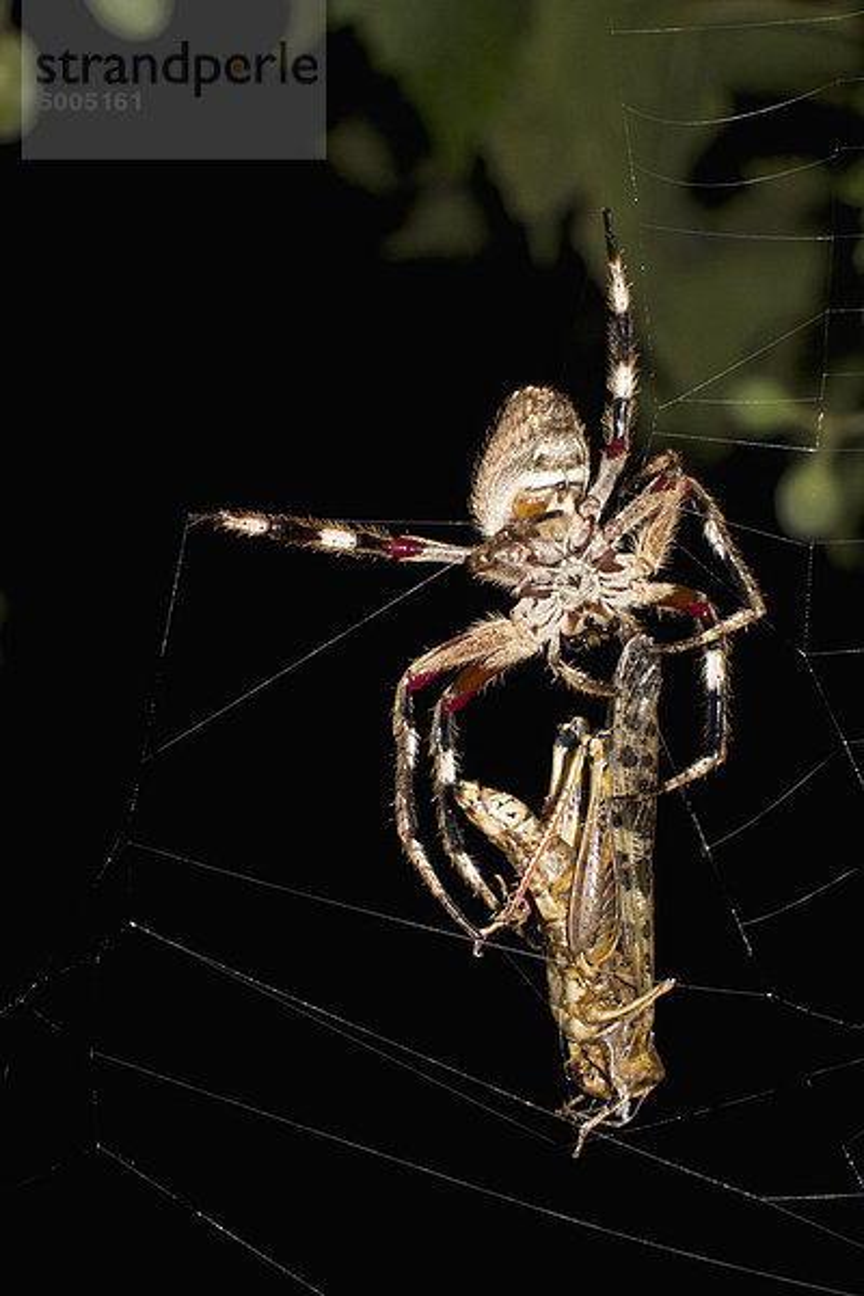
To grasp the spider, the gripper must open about five centimetres.
